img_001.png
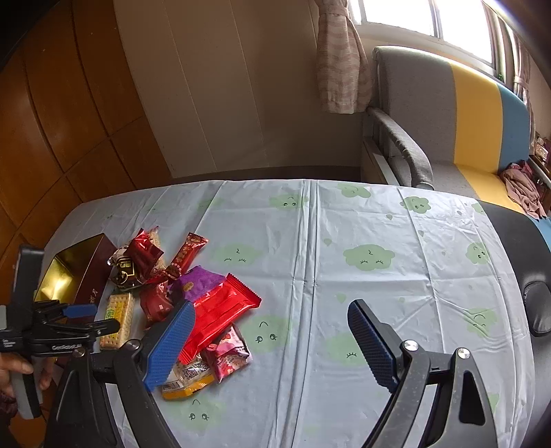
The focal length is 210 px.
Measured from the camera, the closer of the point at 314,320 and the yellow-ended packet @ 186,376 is the yellow-ended packet @ 186,376.
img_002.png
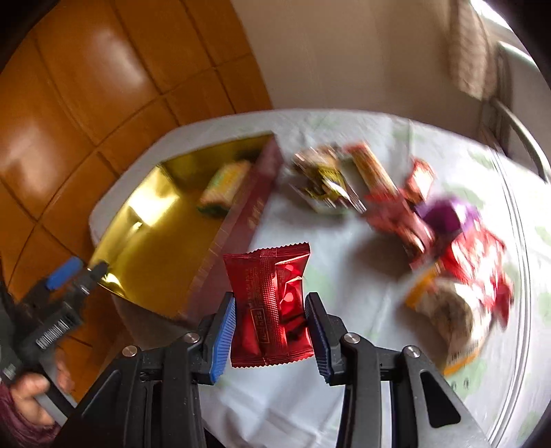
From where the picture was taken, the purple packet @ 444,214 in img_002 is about 149 millimeters away.
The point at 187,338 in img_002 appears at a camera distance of 76 millimeters.
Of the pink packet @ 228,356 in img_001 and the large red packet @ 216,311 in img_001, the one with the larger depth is the large red packet.
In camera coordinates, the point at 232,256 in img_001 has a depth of 297 millimeters.
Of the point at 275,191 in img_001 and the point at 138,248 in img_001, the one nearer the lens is the point at 138,248 in img_001.
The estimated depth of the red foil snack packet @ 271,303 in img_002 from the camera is 112 millimeters.
